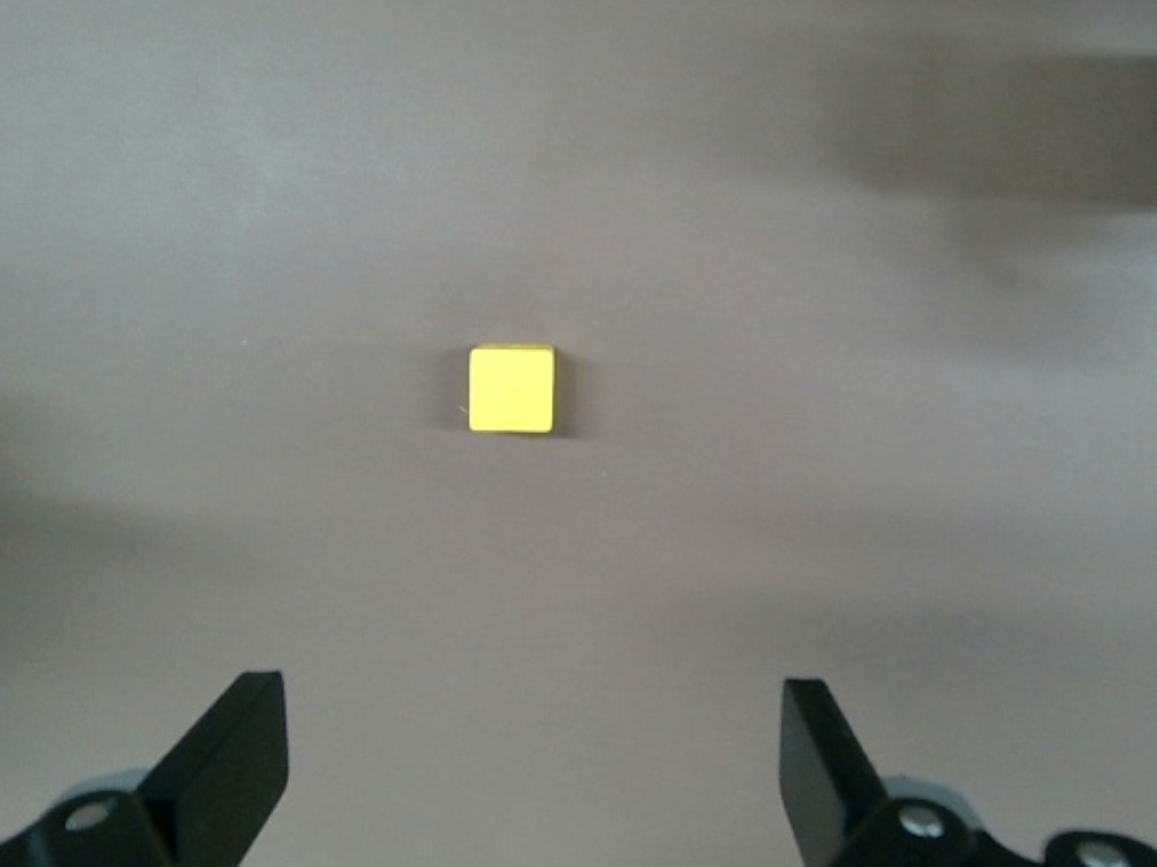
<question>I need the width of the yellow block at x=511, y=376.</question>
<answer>1.9 in</answer>
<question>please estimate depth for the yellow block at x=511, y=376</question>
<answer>19.6 in</answer>
